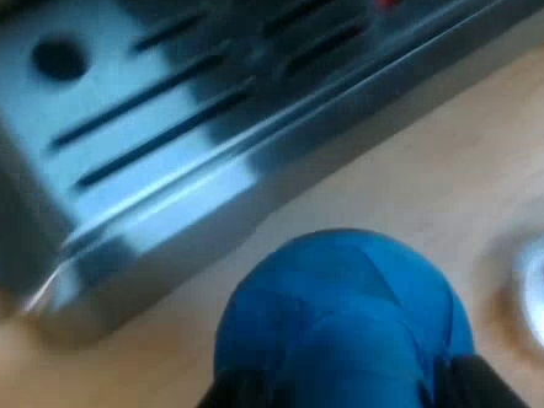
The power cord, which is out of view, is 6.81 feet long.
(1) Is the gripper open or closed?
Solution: It is at least partly open, with its dark fingers on either side of a blue object.
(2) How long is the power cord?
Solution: The power cord is 6.81 feet long.
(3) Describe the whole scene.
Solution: A shiny metal tray with long slots and a round hole sits across the top left of a light, wood-like surface. A rounded blue object is at the bottom, between dark gripper fingers. Part of a round, silvery object shows at the right edge.
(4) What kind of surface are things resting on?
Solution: A light, wood-like surface
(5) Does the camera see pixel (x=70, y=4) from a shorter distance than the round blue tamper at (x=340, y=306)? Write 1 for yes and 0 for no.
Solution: 0
